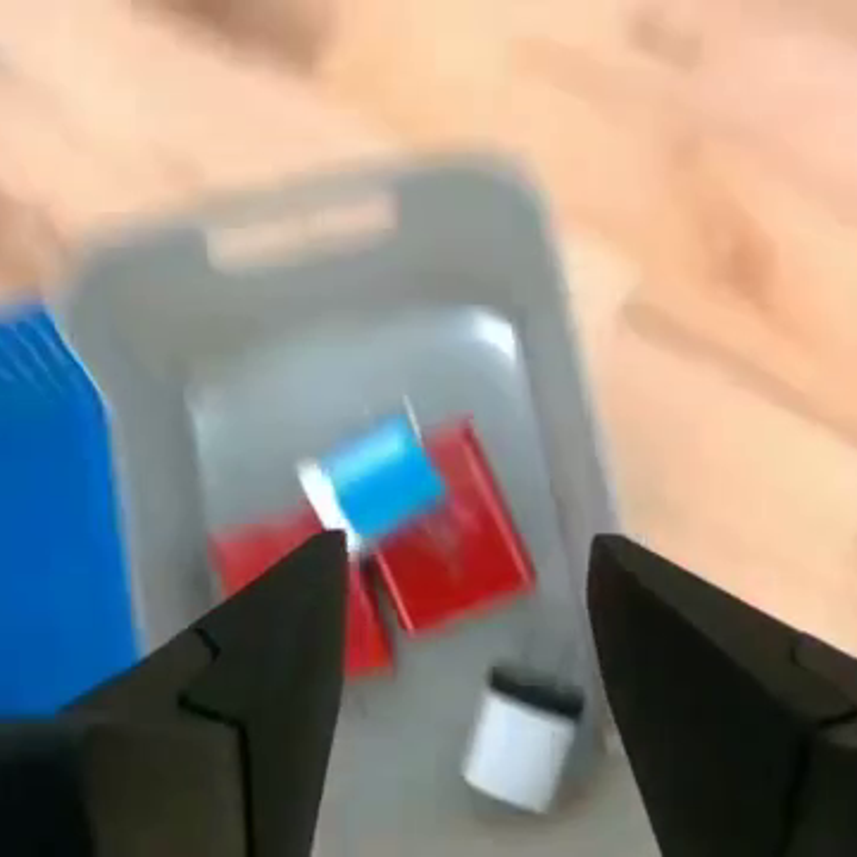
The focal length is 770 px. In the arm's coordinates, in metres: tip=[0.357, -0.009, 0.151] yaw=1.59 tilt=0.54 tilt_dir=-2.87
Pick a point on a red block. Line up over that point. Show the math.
Red block: pixel (446, 553)
Spot straight below the gripper: (495, 563)
Gap right in the image: about -0.015 m
Gap up in the image: about 0.003 m
Image right, in the arm's axes = (cos(yaw), sin(yaw)) = (cos(1.59), sin(1.59)) = (-0.019, 1.000)
Image up, in the arm's axes = (-sin(yaw), cos(yaw)) = (-1.000, -0.019)
Move = gap right * image right + gap up * image up = -0.015 * (-0.019, 1.000) + 0.003 * (-1.000, -0.019) = (-0.003, -0.015) m
Goal = tip + move = (0.357, -0.009) + (-0.003, -0.015) = (0.354, -0.024) m
Distance to move = sqrt((-0.003)^2 + (-0.015)^2) = 0.015 m
Lined up to begin with (within 0.02 m)? 0.015 < 0.02, so yes
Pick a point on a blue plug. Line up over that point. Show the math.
Blue plug: pixel (379, 472)
Spot straight below the gripper: (495, 563)
Gap right in the image: about -0.032 m
Gap up in the image: about 0.025 m
Image right, in the arm's axes = (cos(yaw), sin(yaw)) = (cos(1.59), sin(1.59)) = (-0.019, 1.000)
Image up, in the arm's axes = (-sin(yaw), cos(yaw)) = (-1.000, -0.019)
Move = gap right * image right + gap up * image up = -0.032 * (-0.019, 1.000) + 0.025 * (-1.000, -0.019) = (-0.024, -0.032) m
Goal = tip + move = (0.357, -0.009) + (-0.024, -0.032) = (0.333, -0.041) m
Distance to move = sqrt((-0.024)^2 + (-0.032)^2) = 0.040 m
Lined up to begin with (within 0.02 m)? 0.040 >= 0.02, so no
